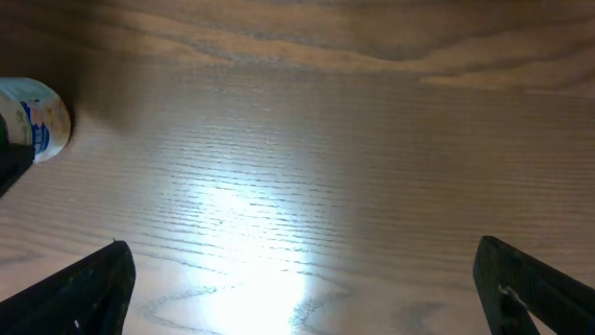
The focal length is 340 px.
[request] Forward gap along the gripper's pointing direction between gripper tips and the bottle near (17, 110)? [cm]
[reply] Roughly 13.3 cm.
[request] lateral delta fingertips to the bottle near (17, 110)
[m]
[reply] That's 0.182 m to the left.
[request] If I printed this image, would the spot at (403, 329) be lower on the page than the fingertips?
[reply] Yes.
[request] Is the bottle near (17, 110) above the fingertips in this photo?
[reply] Yes.
